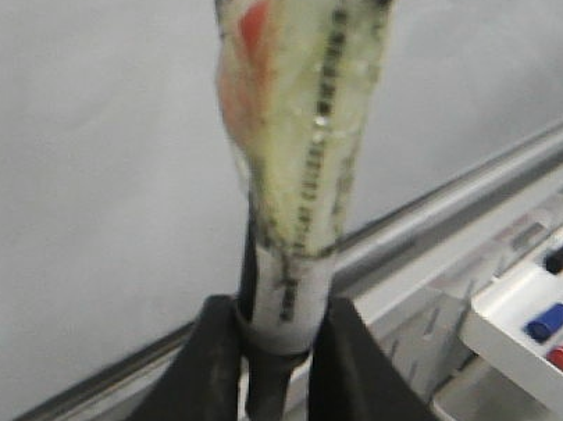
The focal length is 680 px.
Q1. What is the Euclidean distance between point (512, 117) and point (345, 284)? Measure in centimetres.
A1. It's about 11.6 cm.

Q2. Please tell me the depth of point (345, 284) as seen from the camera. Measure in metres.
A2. Approximately 0.267 m.

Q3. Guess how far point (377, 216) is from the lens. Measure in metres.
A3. 0.253 m or so.

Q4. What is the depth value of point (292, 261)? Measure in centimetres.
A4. Depth: 10.1 cm.

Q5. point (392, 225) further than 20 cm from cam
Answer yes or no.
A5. yes

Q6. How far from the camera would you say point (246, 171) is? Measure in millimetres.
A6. 99 mm, roughly.

